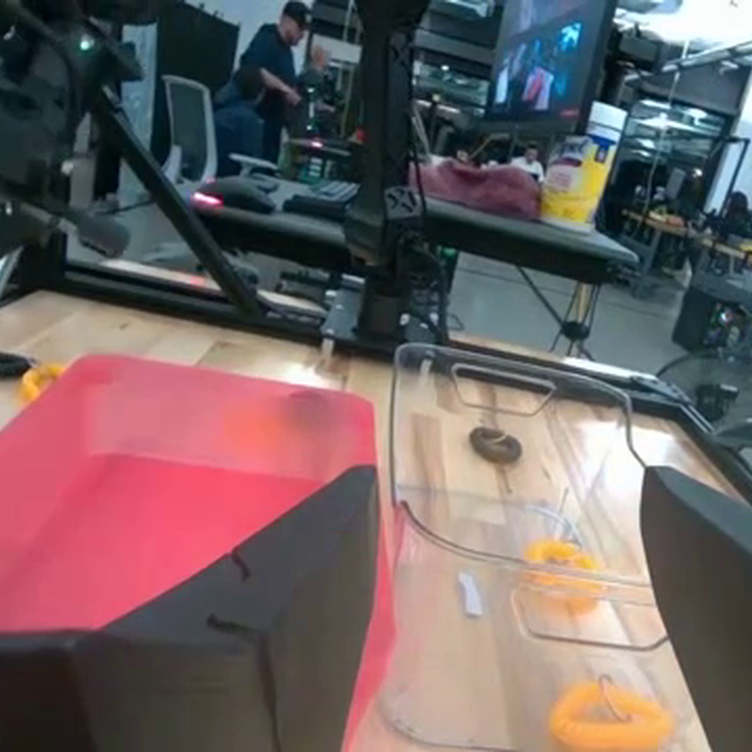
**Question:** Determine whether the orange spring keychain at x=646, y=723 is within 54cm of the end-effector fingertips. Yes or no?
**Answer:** yes

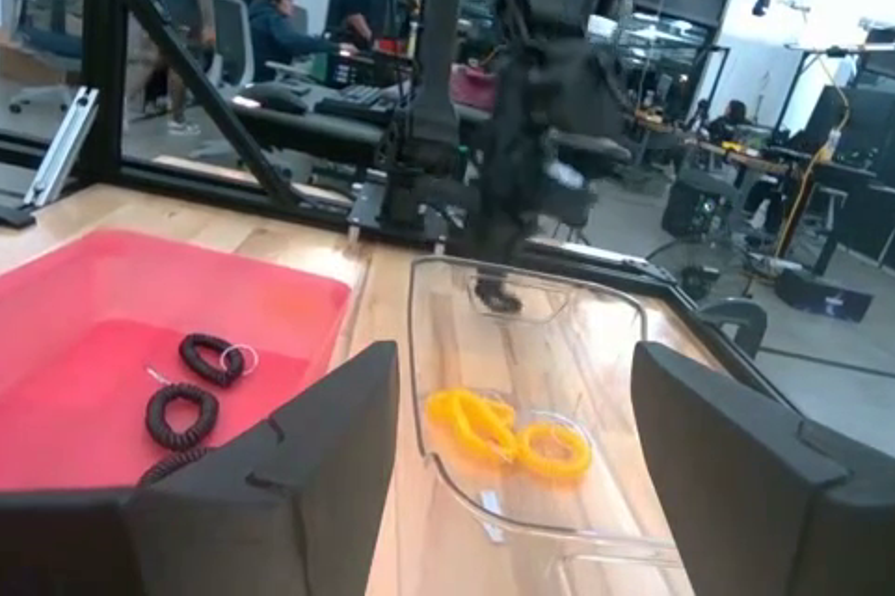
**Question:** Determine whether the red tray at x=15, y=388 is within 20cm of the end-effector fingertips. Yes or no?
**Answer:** no

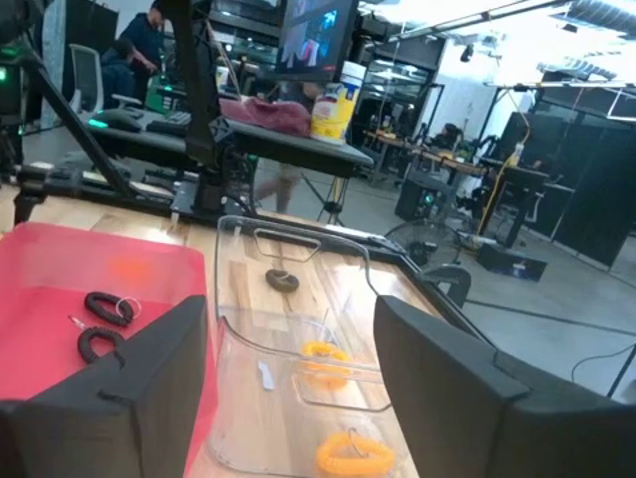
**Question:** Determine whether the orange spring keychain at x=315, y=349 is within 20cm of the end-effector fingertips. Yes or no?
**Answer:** no

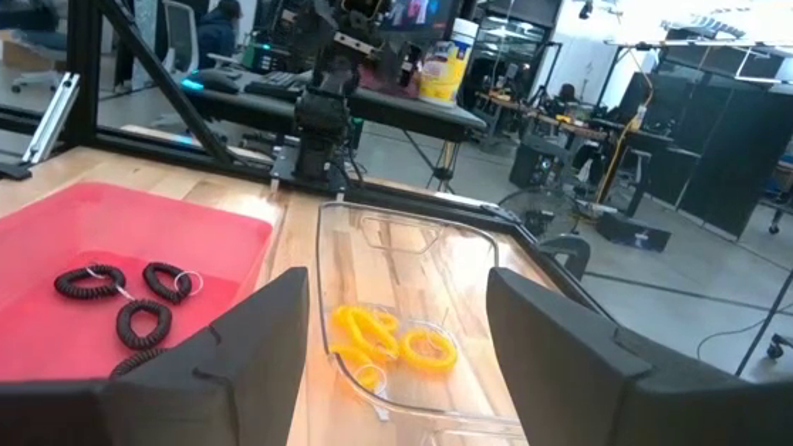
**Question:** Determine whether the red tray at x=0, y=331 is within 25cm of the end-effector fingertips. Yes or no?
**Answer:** no

